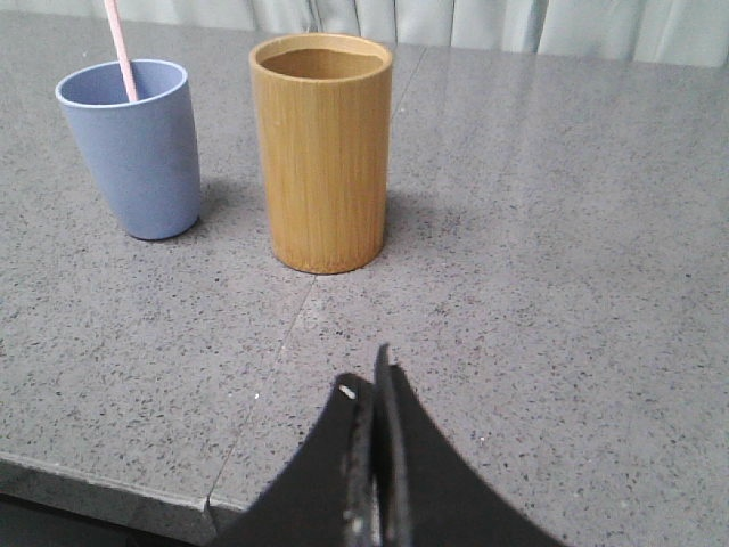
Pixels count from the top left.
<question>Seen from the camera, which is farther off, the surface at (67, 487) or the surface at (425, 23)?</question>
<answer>surface at (425, 23)</answer>
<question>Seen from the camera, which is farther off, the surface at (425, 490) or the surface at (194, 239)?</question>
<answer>surface at (194, 239)</answer>
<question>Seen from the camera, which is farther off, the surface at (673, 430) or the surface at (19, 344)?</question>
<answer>surface at (19, 344)</answer>
